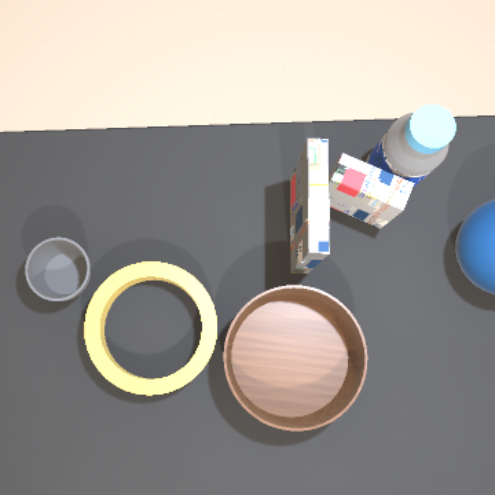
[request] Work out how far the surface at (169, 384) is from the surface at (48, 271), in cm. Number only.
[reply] 13.0
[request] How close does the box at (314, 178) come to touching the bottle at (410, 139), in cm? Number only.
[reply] 4.7
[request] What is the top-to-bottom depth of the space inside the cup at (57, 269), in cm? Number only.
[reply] 2.8
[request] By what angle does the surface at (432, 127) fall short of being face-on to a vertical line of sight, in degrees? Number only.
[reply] 0
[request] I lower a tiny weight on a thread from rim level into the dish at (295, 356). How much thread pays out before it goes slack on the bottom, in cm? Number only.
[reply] 3.7
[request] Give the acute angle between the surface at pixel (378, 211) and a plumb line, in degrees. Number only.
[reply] 0
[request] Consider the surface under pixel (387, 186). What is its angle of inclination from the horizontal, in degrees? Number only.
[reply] 0
